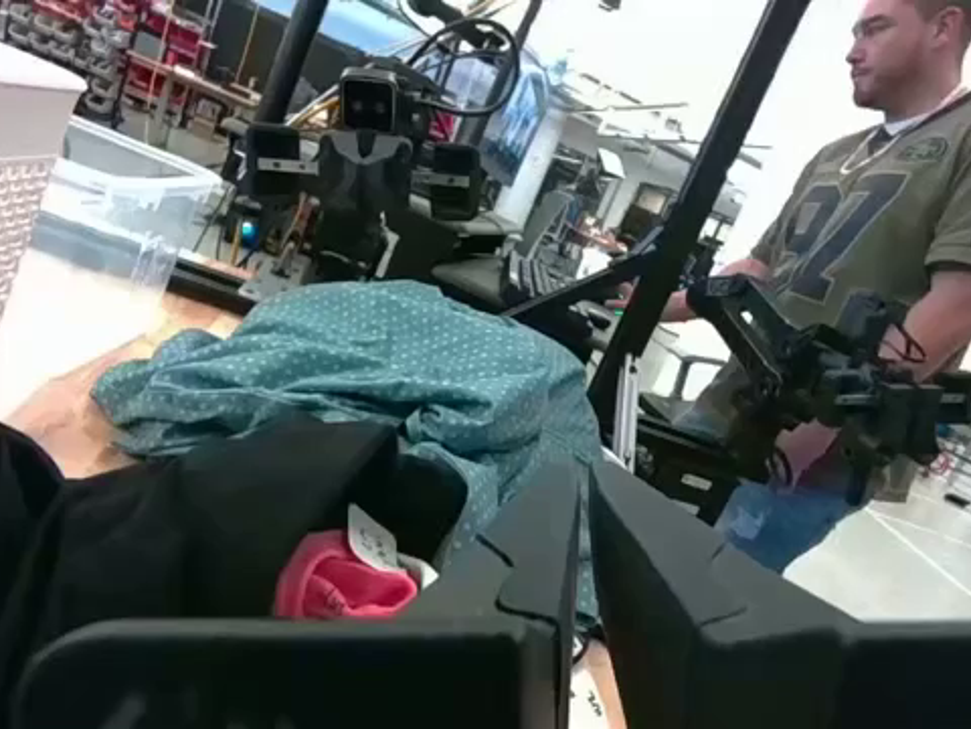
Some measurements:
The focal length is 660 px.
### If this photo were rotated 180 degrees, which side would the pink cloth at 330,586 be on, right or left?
right

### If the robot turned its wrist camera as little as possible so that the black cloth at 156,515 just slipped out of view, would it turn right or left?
right

